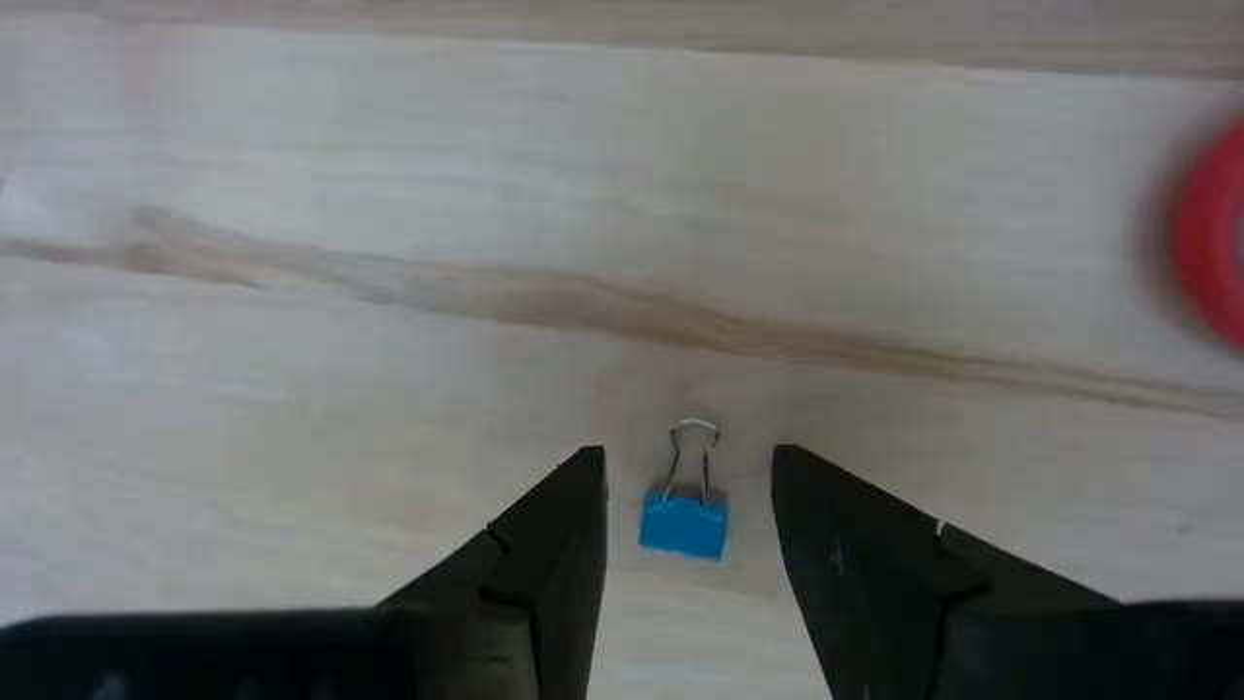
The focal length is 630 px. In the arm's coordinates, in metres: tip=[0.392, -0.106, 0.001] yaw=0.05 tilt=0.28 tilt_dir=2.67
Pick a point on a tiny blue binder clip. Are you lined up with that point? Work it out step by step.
Tiny blue binder clip: at (685, 524)
Going straight down, the gripper lands at: (688, 458)
Offset right in the picture ≈ -0.001 m
Offset up in the picture ≈ -0.012 m
Picture right, in the arm's axes = (cos(yaw), sin(yaw)) = (cos(0.05), sin(0.05)) = (0.999, 0.050)
Picture up, in the arm's axes = (-sin(yaw), cos(yaw)) = (-0.050, 0.999)
Move = offset right * picture right + offset up * picture up = -0.001 * (0.999, 0.050) + (-0.012) * (-0.050, 0.999) = (0.000, -0.012) m
New position = tip + move = (0.392, -0.106) + (0.000, -0.012) = (0.392, -0.118) m
Distance to move = sqrt(0.000^2 + (-0.012)^2) = 0.012 m
Lined up (within 0.02 m)? 0.012 < 0.02, so yes
